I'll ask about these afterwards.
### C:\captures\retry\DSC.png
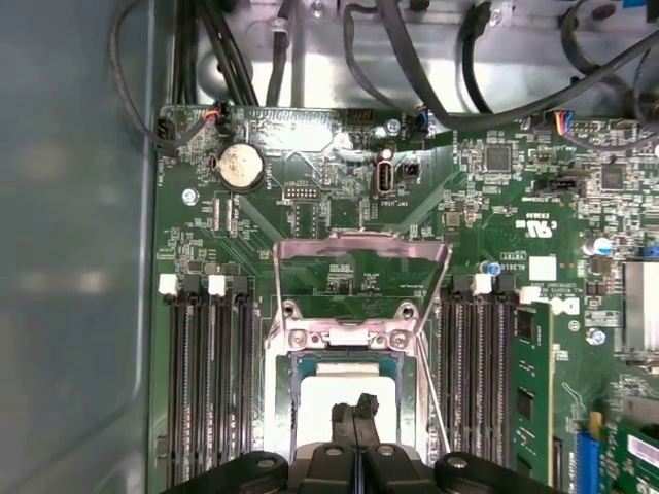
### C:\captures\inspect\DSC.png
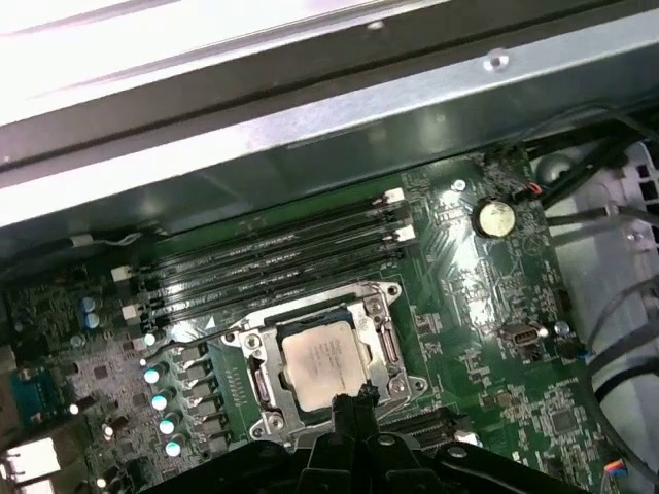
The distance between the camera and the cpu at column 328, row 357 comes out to 222 millimeters.
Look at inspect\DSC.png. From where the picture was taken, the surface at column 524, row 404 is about 233 millimeters away.
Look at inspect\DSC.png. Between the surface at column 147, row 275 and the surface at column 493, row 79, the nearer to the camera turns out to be the surface at column 493, row 79.
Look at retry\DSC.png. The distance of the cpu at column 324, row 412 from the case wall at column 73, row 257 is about 116 millimeters.
